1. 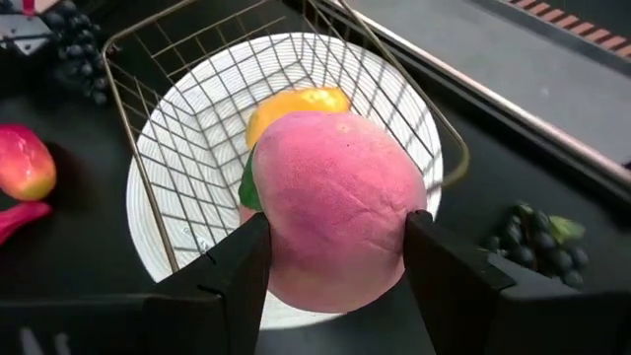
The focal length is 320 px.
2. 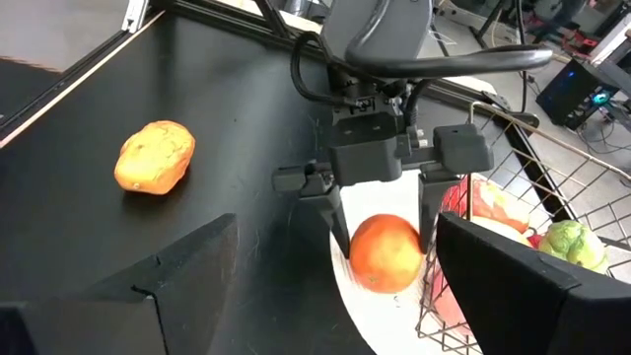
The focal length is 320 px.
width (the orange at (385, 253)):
7 cm
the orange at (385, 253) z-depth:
28 cm
